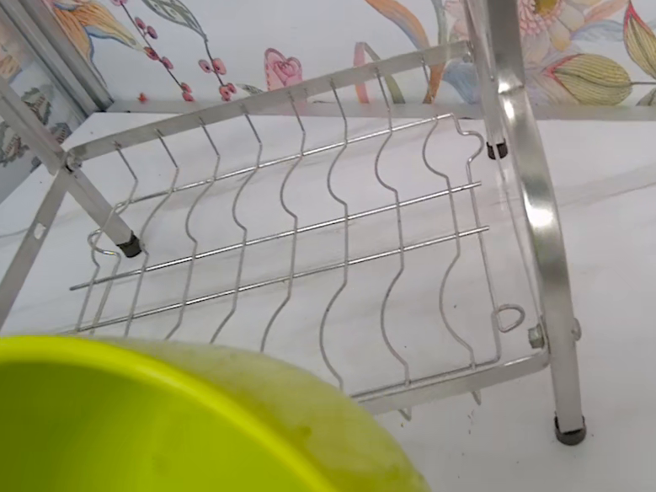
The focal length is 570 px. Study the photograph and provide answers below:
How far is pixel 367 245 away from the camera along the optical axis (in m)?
0.420

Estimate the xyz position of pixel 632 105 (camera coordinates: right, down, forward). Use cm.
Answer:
(25.8, -11.3, 44.3)

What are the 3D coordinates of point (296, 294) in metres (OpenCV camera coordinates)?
(-0.019, 0.033, 0.413)

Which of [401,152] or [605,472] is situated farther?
[401,152]

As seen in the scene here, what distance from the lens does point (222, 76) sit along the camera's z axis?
664 mm

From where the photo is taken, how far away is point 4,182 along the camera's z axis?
2.393 ft

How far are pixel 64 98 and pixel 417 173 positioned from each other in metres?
0.496

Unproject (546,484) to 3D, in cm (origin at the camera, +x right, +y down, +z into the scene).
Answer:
(10.8, 11.1, 25.7)

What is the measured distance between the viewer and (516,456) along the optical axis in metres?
0.273

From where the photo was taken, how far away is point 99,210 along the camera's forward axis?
1.591 feet

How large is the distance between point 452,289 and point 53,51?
569 millimetres

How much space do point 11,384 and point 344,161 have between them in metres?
0.407

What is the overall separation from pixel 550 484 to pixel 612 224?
0.567 ft

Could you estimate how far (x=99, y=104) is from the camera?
0.776 meters

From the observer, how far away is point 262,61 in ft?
2.037

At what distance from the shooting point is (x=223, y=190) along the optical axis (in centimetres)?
53.3

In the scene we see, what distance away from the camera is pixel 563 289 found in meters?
0.196

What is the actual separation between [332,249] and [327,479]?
1.202 feet

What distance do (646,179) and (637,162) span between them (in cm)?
1.9
